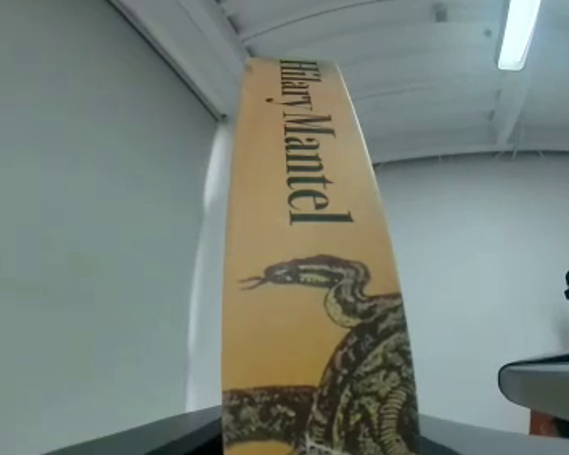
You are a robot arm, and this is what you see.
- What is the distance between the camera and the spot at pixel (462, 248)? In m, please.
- 1.705 m
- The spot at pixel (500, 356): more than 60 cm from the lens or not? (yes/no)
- yes
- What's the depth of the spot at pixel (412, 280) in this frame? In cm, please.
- 175.2 cm
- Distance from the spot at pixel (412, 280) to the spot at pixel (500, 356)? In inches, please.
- 36.3 in
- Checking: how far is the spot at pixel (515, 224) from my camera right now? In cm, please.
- 160.3 cm
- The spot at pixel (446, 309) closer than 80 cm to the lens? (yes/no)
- no
